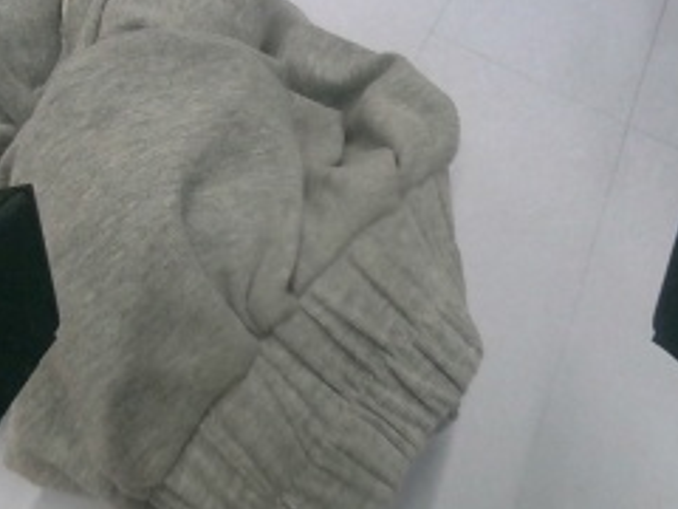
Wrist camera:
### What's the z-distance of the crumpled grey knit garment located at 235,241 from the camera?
13.6cm

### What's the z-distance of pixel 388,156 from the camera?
16.4cm

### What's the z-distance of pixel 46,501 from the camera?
16.8cm

